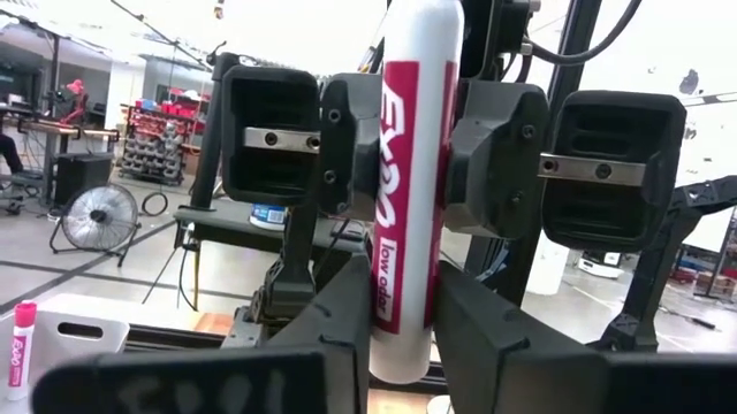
What is the longest dimension of the red label located at (x=400, y=70)? Round it. -> Estimated 7 cm.
I need to know which is nearer the camera, the red label located at (x=400, y=70) or the pink-and-white dry-erase marker located at (x=27, y=308). -> The closer one is the red label.
